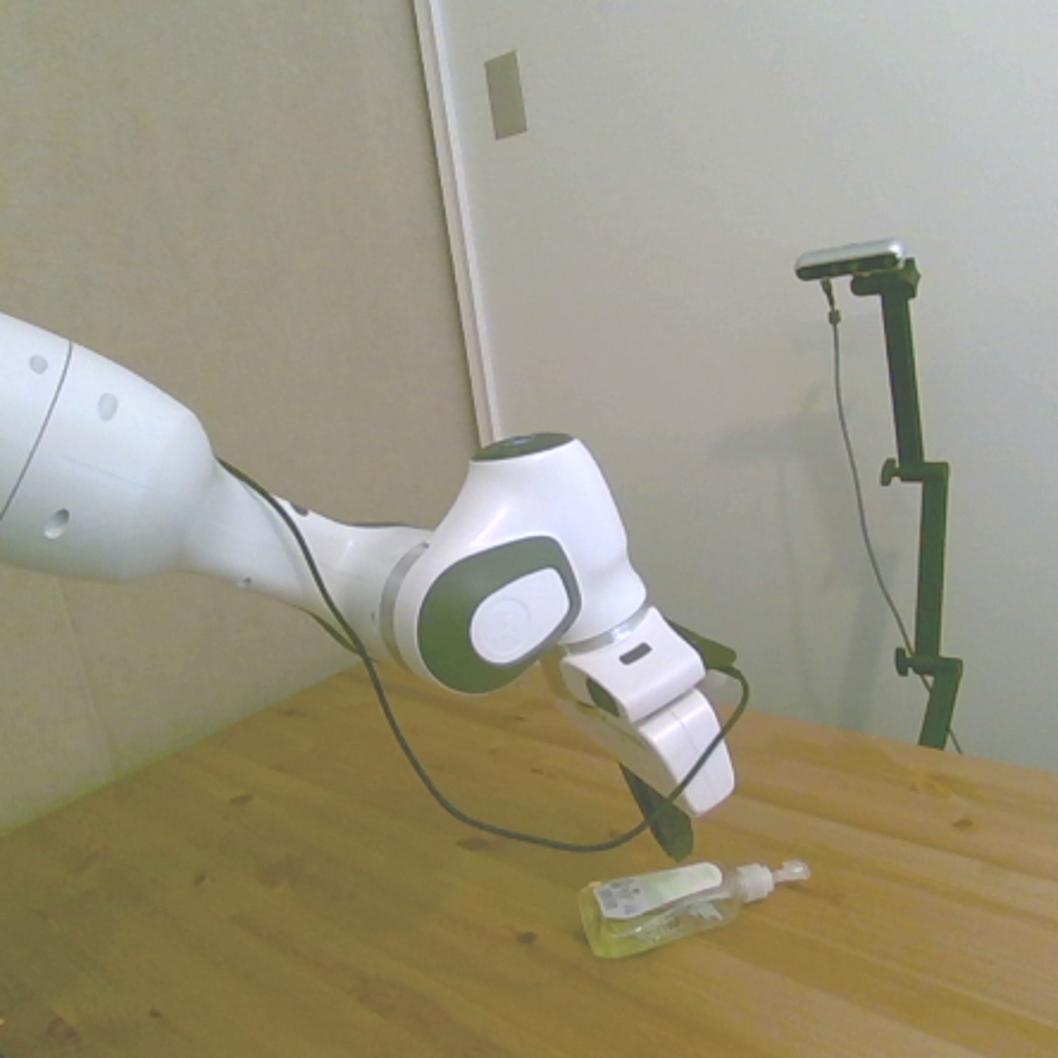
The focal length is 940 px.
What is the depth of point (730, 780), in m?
0.603
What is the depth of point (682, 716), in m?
0.591
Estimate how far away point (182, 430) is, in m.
0.448
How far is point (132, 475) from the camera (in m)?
0.422
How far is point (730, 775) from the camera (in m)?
0.602
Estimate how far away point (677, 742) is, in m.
0.586
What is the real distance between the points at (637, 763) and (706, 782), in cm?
7.0
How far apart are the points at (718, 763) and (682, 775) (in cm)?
2.7
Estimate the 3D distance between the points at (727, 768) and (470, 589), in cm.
20.8
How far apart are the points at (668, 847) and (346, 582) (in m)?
0.315
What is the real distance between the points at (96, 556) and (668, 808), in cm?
43.5
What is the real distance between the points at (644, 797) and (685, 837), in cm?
4.6
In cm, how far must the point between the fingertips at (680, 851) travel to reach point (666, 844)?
2.2
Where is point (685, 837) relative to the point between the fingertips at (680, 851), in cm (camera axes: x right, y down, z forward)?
0.2, -1.6, -1.5
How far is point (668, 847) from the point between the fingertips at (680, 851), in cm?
2.2
